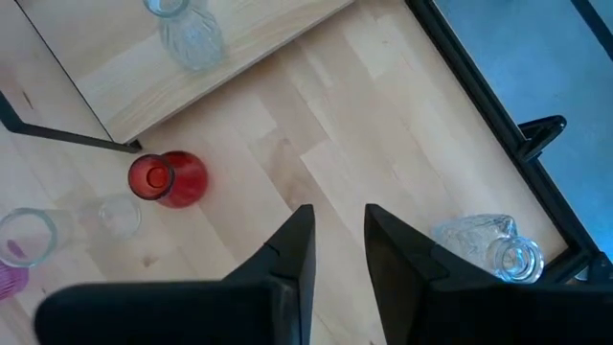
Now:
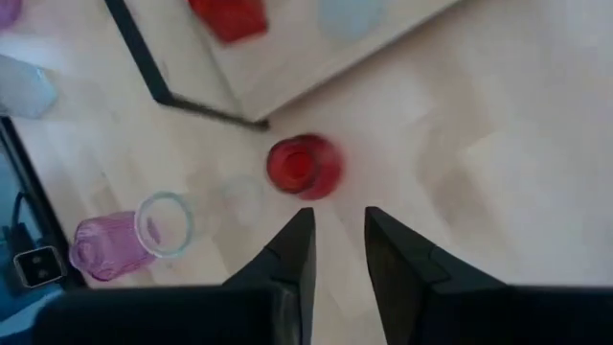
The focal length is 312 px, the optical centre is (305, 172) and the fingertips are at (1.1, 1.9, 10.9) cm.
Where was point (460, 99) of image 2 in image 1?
[296, 118]
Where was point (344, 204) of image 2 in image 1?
[213, 208]
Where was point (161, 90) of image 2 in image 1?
[15, 122]
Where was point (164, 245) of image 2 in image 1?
[26, 255]
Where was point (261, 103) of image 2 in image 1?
[126, 128]
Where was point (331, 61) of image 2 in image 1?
[187, 92]
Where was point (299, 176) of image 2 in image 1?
[159, 185]
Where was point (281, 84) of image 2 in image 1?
[144, 112]
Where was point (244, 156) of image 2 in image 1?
[116, 175]
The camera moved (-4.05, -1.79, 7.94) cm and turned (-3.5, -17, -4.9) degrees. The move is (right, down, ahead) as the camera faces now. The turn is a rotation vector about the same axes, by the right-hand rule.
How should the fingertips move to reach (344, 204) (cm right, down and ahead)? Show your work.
Same point in image 1: (213, 208)
Lens distortion: small
Without the rotation = (213, 208) rotated by (3.5, 17, 4.9) degrees = (306, 184)
Parallax in x = 306 - 344 = -38 px
Pixels from centre = 306 - 305 = 1 px
Depth = (focal length * move right - pixels from centre * move ahead) / parallax = (312 * (-4.05) - 1 * 7.94) / (-38) = (-1263.6 - 7.94) / (-38) = -1271.54 / (-38) = 33.5 cm
Right of the camera = (x - centre x) * depth / focal length = (344 - 305) * 33.5 / 312 = 4.2 cm
Down from the camera = (y - centre y) * depth / focal length = (204 - 172) * 33.5 / 312 = 3.4 cm
Offset = (right, down, depth) - fingertips = (4.2, 3.4, 33.5) - (1.1, 1.9, 10.9) = (3.1, 1.5, 22.6) cm
Is that point where the fingertips would close? no
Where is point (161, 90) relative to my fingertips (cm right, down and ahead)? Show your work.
Same point in image 1: (15, 122)
Lens distortion: small
Without the rotation = (15, 122) rotated by (3.5, 17, 4.9) degrees = (156, 96)
Parallax in y = 96 - 90 = 6 px, too small to triangulate
Depth: about 17.4 cm
Right of the camera = (x - centre x) * depth / focal length = (161 - 305) * 17.4 / 312 = -8.0 cm
Down from the camera = (y - centre y) * depth / focal length = (90 - 172) * 17.4 / 312 = -4.6 cm
Offset = (right, down, depth) - fingertips = (-8.0, -4.6, 17.4) - (1.1, 1.9, 10.9) = (-9.1, -6.5, 6.5) cm
Is that point where the fingertips would close? no
